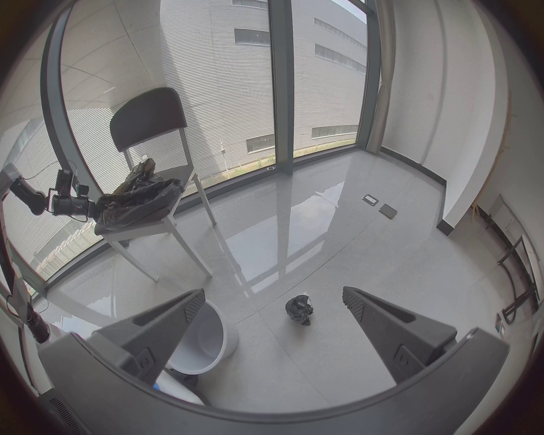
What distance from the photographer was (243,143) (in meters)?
1.088

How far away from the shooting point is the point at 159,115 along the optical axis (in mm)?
435

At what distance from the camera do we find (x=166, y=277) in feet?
2.152

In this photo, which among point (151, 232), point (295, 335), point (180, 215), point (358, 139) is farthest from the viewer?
point (358, 139)

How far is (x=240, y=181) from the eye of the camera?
1.180 meters

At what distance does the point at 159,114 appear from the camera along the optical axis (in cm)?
43.3

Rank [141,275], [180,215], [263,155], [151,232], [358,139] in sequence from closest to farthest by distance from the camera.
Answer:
[151,232]
[141,275]
[180,215]
[263,155]
[358,139]

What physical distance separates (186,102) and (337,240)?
49.81 inches

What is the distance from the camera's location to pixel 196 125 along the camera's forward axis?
81.7cm

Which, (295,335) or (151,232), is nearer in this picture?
(151,232)

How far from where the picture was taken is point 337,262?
2.287 ft

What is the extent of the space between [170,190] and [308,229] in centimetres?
73.1

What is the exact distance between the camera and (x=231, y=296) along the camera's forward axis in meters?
0.606

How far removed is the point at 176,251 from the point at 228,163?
0.763 meters

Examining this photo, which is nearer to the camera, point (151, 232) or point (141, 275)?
point (151, 232)

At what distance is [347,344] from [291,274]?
0.396 metres

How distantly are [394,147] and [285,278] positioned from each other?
2.445 m

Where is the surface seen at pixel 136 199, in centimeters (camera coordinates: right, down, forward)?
(-44.6, -5.9, 37.5)

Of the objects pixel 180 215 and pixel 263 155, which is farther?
pixel 263 155

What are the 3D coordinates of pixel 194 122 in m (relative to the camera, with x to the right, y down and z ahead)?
(-0.513, -0.634, 0.798)

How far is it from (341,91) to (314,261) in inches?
70.95

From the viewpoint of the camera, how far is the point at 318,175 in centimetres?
132.3

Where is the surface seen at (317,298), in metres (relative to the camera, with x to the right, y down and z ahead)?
(0.203, 0.356, 0.583)
